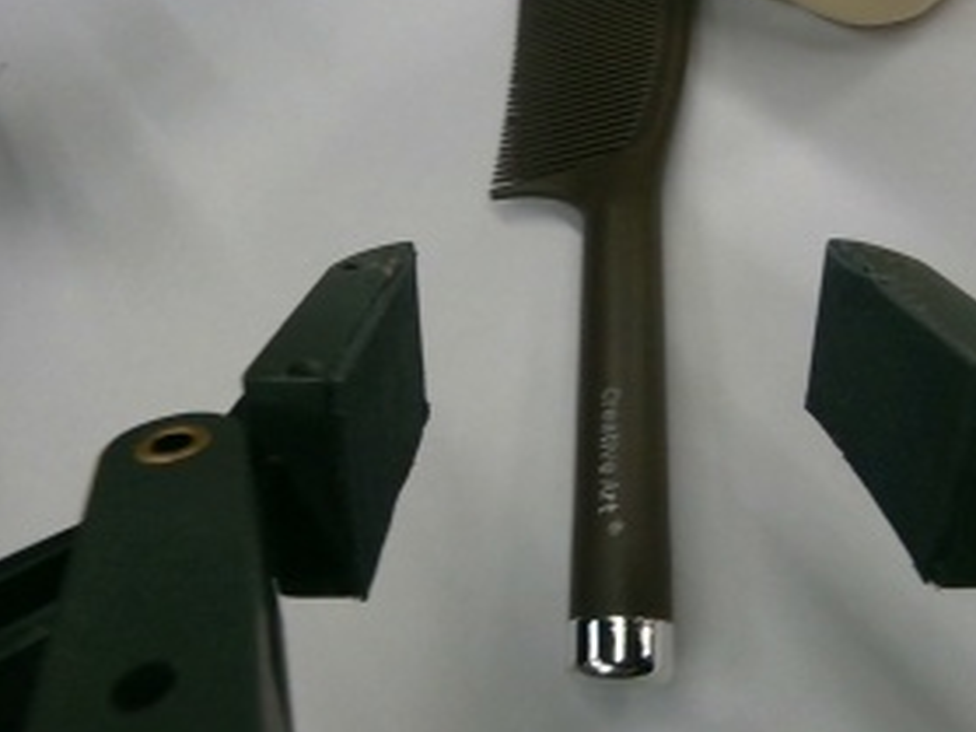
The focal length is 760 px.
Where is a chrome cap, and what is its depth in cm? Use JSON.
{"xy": [624, 642], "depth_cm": 12.7}
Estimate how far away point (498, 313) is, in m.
0.187
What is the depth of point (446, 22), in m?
0.240
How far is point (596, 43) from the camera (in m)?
0.210
